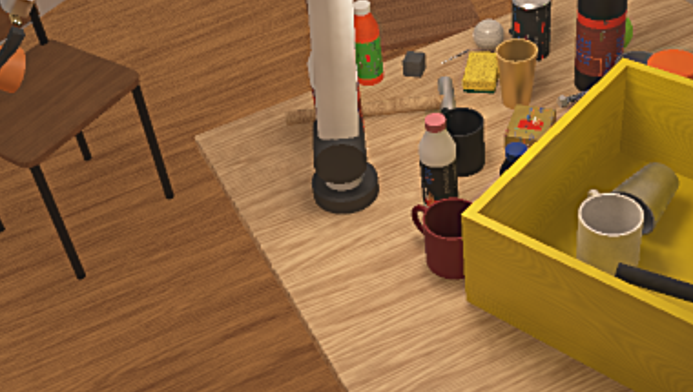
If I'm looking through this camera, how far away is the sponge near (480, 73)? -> I'd say 1.75 m.
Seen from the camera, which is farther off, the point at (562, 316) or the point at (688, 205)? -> The point at (688, 205) is the farther one.
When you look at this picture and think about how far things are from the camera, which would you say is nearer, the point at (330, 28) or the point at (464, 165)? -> The point at (330, 28) is closer to the camera.
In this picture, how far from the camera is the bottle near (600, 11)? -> Looks like 1.60 m.
